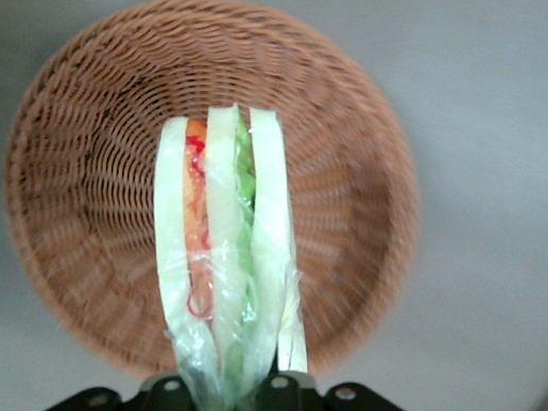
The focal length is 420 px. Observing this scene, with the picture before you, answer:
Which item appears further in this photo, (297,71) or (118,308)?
(118,308)

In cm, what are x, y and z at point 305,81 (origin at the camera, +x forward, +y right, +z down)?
(28.7, 2.2, -8.7)

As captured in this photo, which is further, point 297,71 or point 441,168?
point 441,168

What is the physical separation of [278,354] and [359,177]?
0.647 feet

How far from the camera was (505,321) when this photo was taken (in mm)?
354

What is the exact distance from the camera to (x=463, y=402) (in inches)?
15.00

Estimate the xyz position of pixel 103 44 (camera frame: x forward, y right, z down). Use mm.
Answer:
(268, -110, -104)

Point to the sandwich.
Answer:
(227, 250)

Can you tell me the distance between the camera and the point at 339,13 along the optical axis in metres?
0.29

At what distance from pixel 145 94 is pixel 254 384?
0.824ft

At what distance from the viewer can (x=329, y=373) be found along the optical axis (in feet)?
1.26

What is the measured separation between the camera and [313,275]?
1.131 ft

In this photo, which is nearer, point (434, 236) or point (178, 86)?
point (178, 86)

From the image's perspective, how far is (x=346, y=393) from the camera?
111 mm

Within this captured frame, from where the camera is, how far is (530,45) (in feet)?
0.95

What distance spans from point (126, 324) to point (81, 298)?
4.2cm

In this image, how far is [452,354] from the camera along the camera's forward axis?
36.8cm

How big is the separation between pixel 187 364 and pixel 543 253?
32.4 centimetres

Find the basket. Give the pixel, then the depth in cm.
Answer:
(85,196), 34.2 cm
